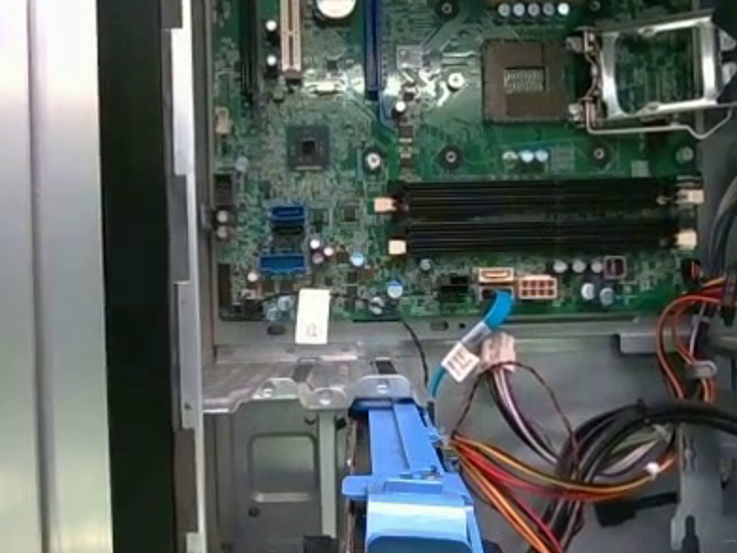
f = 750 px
What is the depth value of the motherboard at (467, 108), in cm? No need to be exact. Number only.

38

Camera distance of pixel (512, 493), in cm? No need to be exact. Number only.

33

Tell me the distance between the camera and pixel (418, 59). (in cm) No need to be exact. Number only.

37

